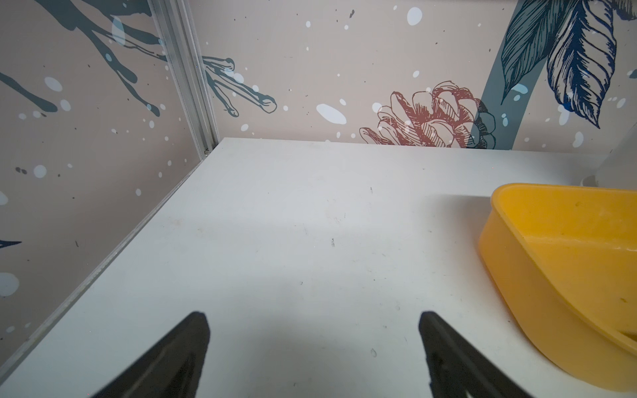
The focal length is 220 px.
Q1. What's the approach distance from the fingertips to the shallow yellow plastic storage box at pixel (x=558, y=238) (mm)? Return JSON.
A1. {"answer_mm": 142}

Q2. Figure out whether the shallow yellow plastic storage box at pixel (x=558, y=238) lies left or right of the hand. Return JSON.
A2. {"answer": "right"}

